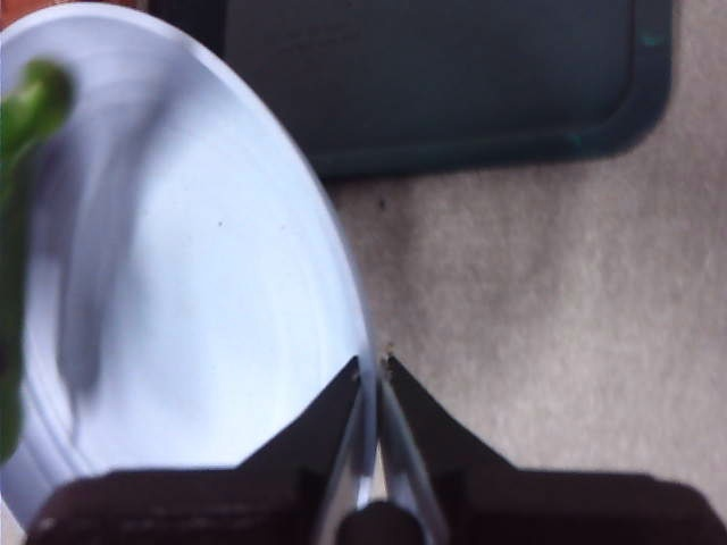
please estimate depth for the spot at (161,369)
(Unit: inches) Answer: 7.1 in
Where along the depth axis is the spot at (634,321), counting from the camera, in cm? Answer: 18.8 cm
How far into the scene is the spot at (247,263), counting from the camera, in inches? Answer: 6.1 in
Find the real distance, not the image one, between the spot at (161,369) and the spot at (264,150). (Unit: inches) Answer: 3.6 in
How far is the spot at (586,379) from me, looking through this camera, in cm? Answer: 19.5 cm
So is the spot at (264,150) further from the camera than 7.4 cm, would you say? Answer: yes
